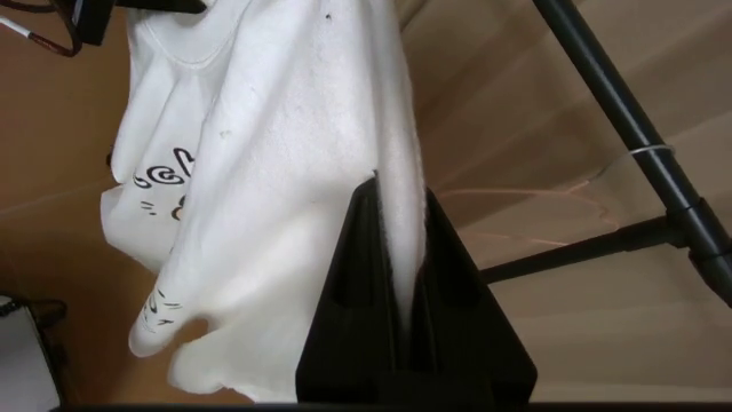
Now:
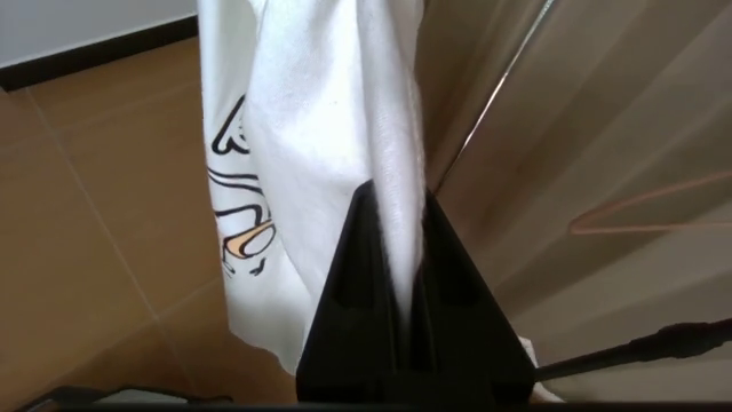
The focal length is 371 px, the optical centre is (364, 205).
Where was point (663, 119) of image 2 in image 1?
[468, 139]
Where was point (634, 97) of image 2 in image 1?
[453, 117]
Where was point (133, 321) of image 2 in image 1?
out of view
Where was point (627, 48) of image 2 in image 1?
[454, 77]
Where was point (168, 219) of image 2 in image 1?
[21, 113]
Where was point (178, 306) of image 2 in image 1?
[20, 208]
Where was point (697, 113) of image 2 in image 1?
[485, 141]
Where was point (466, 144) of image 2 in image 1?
hidden
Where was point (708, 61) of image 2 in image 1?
[495, 105]
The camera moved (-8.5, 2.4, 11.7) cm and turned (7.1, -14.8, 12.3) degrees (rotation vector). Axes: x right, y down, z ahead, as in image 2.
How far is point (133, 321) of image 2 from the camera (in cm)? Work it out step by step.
Same point in image 1: out of view, so can't triangulate
Estimated depth ≈ 102.6 cm
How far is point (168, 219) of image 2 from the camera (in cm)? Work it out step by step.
Same point in image 1: (21, 113)
Lens distortion: small
Without the rotation = (21, 113) rotated by (-7.1, 14.8, -12.3) degrees = (164, 224)
Shift in y = 224 - 219 = 5 px, too small to triangulate
Estimated depth ≈ 119.0 cm
